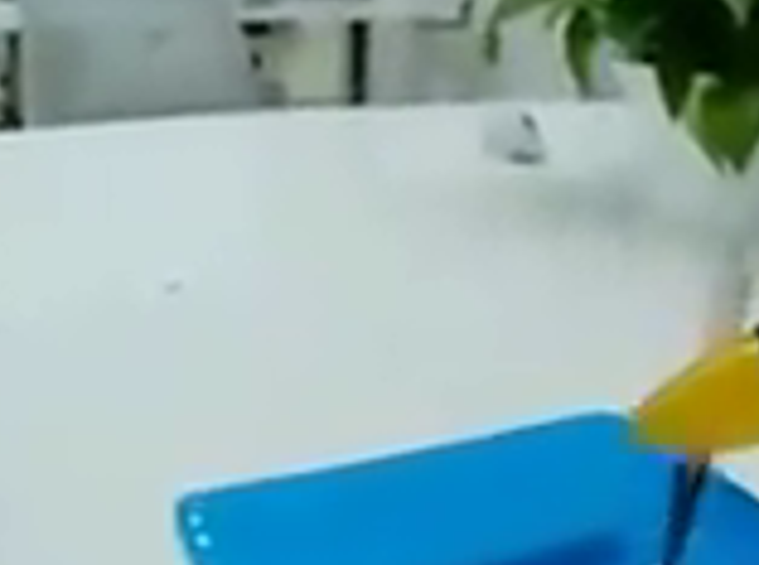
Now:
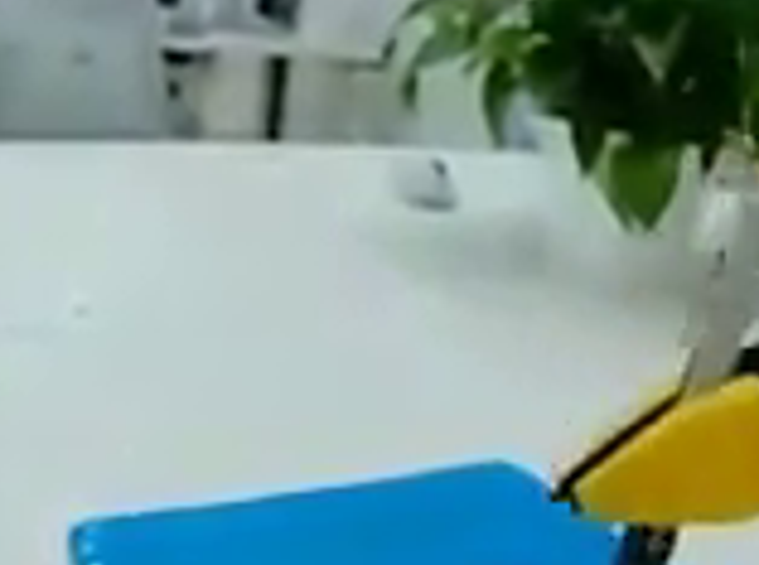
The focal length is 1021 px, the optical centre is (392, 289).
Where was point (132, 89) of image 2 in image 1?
[214, 63]
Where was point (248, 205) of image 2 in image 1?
[335, 170]
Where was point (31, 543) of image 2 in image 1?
[137, 520]
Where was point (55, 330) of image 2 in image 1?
[151, 306]
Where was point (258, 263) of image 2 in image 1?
[351, 227]
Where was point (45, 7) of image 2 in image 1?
out of view
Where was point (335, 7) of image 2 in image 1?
out of view
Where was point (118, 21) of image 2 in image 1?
out of view
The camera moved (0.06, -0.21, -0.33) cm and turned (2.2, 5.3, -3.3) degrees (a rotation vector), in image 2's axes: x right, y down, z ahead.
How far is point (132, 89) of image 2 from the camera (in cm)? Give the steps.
Same point in image 1: (214, 63)
Lens distortion: too large to triangulate
Depth ≈ 187.0 cm
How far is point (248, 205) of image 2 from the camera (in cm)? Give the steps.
Same point in image 1: (335, 170)
Lens distortion: small
Without the rotation = (335, 170) rotated by (-2.2, -5.3, 3.3) degrees = (246, 203)
Shift in x = 246 - 248 = -2 px, too small to triangulate
Depth ≈ 94.9 cm
